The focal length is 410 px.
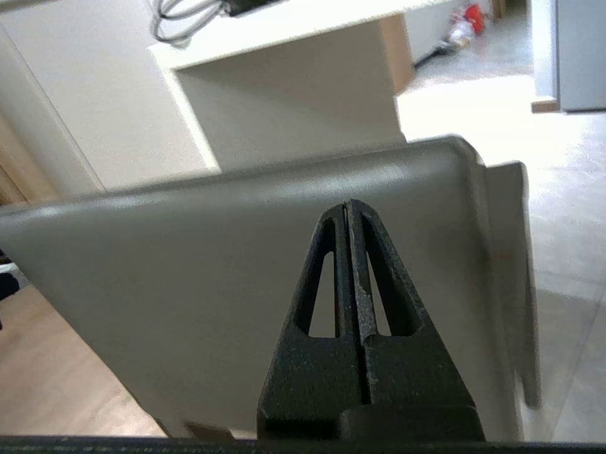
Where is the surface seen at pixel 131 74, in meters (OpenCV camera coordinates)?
(-0.688, -0.613, 1.664)

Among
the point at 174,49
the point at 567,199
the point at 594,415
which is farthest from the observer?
the point at 567,199

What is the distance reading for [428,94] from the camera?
108.25 inches

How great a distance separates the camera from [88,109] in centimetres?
158.9

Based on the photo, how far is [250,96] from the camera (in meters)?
0.799

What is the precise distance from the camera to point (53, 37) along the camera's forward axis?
1.450 meters

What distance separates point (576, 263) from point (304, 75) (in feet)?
2.996

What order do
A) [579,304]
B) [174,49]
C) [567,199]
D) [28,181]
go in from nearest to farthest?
[174,49] → [579,304] → [567,199] → [28,181]

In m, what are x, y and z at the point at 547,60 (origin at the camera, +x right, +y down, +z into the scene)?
(1.139, -0.774, 1.867)

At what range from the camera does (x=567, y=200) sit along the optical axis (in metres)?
1.370

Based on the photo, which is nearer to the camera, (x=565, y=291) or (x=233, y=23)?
(x=233, y=23)

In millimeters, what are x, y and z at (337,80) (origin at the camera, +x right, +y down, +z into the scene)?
(81, -344, 959)

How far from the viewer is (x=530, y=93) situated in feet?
7.344

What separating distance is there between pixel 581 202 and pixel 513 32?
270.9cm

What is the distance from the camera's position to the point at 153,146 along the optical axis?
178.3 cm

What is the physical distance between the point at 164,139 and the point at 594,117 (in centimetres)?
191.0

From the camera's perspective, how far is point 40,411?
1.343 m

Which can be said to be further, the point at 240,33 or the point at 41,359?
the point at 41,359

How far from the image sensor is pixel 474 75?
2.786m

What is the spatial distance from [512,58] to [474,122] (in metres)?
1.065

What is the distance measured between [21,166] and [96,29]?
0.638m

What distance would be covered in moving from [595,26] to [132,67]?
1.911 m

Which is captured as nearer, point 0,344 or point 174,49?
point 174,49
